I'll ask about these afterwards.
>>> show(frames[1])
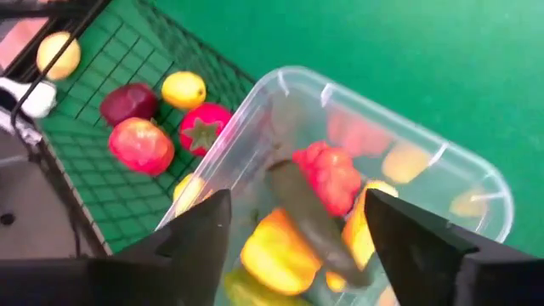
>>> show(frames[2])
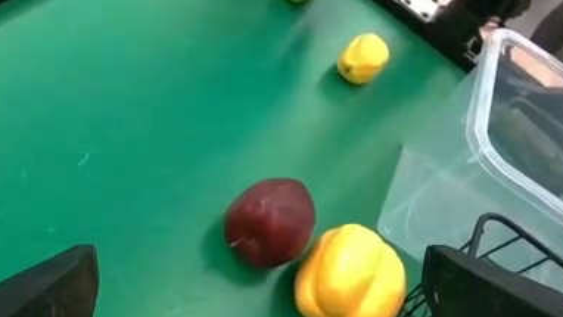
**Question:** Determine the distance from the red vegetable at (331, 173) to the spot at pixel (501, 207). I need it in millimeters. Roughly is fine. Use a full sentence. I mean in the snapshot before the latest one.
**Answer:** The distance from the red vegetable at (331, 173) to the spot at pixel (501, 207) is 110 millimetres.

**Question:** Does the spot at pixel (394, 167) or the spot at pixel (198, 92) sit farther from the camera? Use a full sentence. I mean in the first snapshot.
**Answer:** Between the spot at pixel (198, 92) and the spot at pixel (394, 167), the one that lies farther from the camera is the spot at pixel (198, 92).

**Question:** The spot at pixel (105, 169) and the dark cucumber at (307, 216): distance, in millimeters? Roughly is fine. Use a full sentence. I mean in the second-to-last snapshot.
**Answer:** The direct distance between the spot at pixel (105, 169) and the dark cucumber at (307, 216) works out to 373 millimetres.

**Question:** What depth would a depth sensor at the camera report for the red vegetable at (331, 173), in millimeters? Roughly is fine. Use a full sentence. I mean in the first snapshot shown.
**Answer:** The z-distance from the camera to the red vegetable at (331, 173) is 226 millimetres.

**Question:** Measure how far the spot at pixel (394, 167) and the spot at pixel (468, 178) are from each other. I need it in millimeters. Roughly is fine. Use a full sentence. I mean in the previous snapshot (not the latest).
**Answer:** The spot at pixel (394, 167) and the spot at pixel (468, 178) sit about 48 millimetres from each other.

